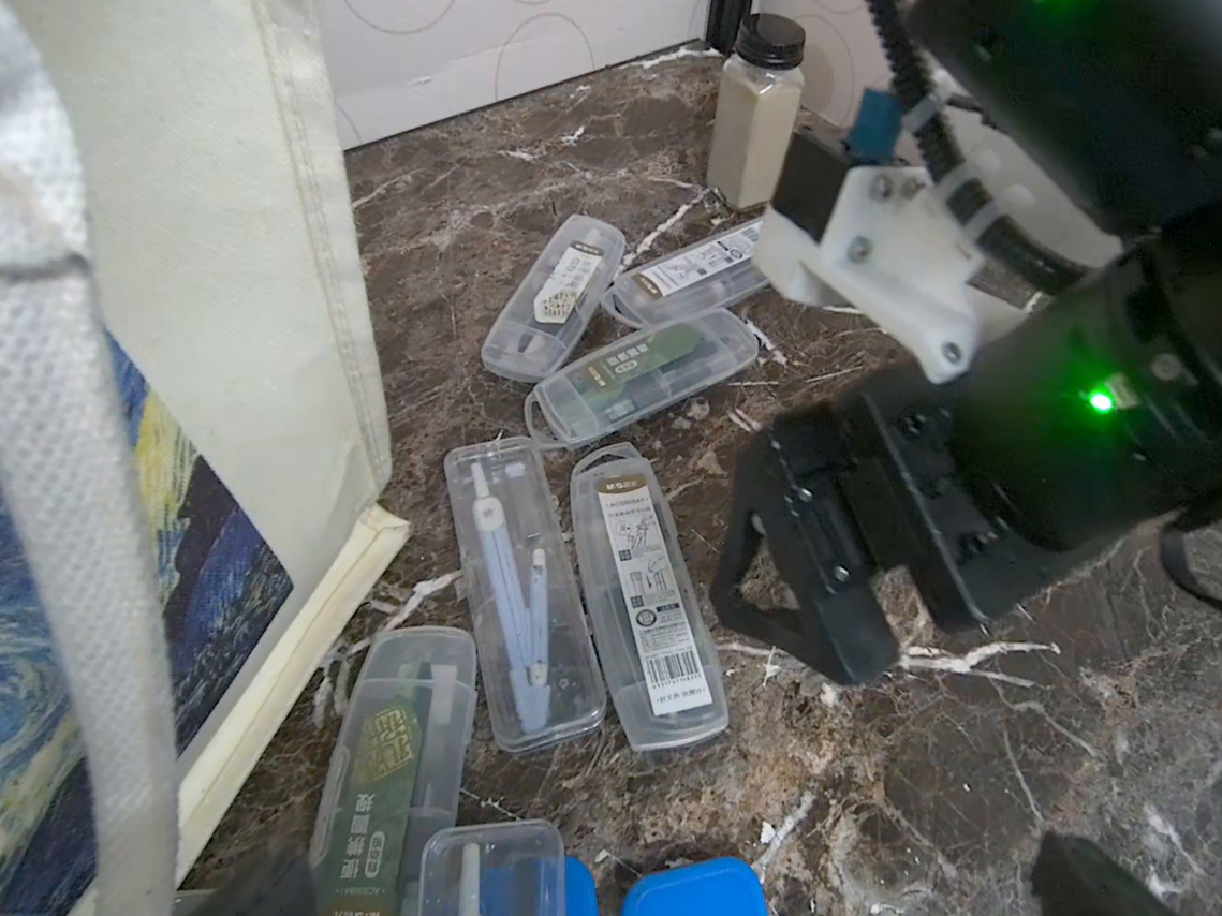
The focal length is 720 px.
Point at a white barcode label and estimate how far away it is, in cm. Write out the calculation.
Position in the image: (663, 637)
Edges: (625, 475), (685, 709)
Span in the image = sqrt((685 - 625)^2 + (709 - 475)^2) = 242 px
Real span: about 10.6 cm
Depth = focal length * real span / span in the image = 720 * 10.6 / 242 = 31.5 cm
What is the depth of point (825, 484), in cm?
19.0
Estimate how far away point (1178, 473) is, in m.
0.149
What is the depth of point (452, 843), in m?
0.236
